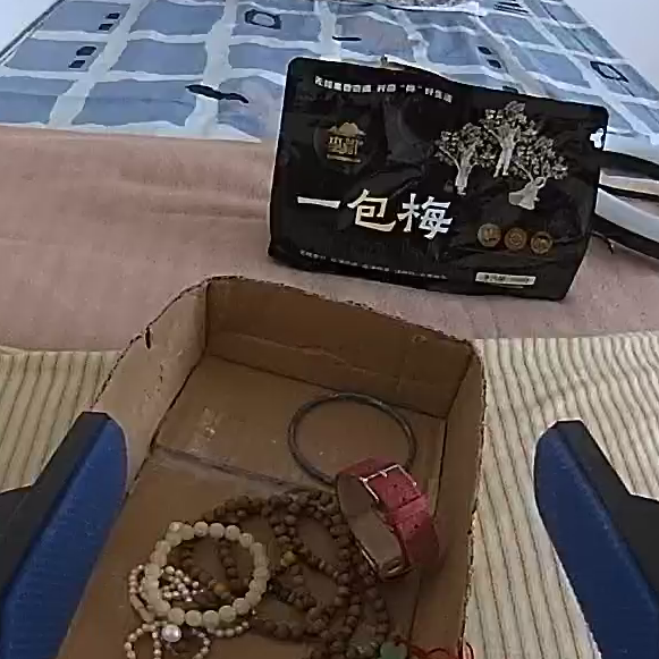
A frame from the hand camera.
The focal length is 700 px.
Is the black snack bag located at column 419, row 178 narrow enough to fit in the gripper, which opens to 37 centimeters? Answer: yes
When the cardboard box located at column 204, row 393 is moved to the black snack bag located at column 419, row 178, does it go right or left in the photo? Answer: right
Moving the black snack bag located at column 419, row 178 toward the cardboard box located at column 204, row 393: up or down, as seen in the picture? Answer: down
